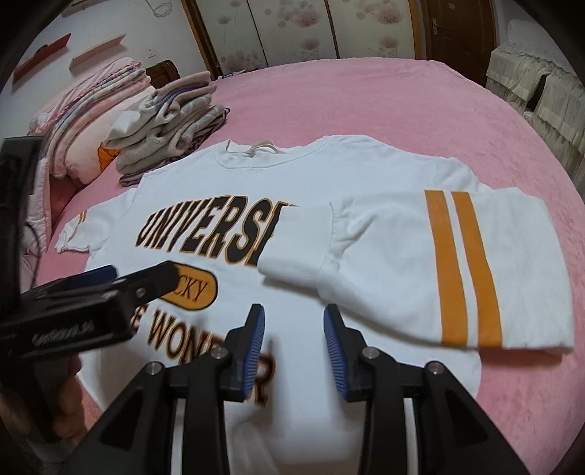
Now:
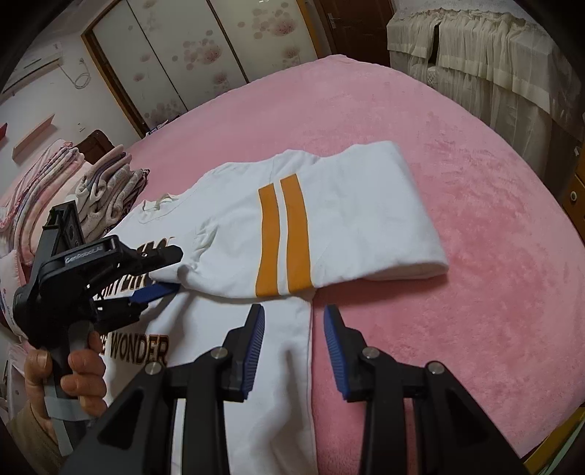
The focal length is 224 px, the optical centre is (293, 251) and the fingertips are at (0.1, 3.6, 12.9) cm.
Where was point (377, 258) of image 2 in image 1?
[550, 334]
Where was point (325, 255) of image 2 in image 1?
[513, 314]
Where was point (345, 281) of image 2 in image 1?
[526, 348]
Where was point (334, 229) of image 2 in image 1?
[514, 284]
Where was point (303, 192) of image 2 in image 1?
[478, 220]
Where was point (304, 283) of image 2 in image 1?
[496, 342]
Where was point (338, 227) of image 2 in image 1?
[517, 283]
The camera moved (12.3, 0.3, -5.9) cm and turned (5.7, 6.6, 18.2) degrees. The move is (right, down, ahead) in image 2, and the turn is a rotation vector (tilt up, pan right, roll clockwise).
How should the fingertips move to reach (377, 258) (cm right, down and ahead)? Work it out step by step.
In image 1: (550, 334)
Lens distortion: too large to triangulate
Depth ≈ 15.1 cm
Right of the camera ≈ 6.0 cm
Down from the camera ≈ 0.5 cm
Offset = (right, down, depth) − fingertips = (6.0, 0.5, 15.1) − (0.1, 3.6, 12.9) = (5.9, -3.1, 2.2) cm
Is that point where the fingertips would close? no
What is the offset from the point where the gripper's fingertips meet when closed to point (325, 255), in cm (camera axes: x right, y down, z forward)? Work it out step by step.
In image 1: (513, 314)
Lens distortion: too large to triangulate
Depth ≈ 17.4 cm
Right of the camera = (x − centre x) × depth / focal length = (325 − 293) × 17.4 / 224 = 2.5 cm
Down from the camera = (y − centre y) × depth / focal length = (255 − 251) × 17.4 / 224 = 0.3 cm
Offset = (right, down, depth) − fingertips = (2.5, 0.3, 17.4) − (0.1, 3.6, 12.9) = (2.4, -3.3, 4.5) cm
Is that point where the fingertips would close? no
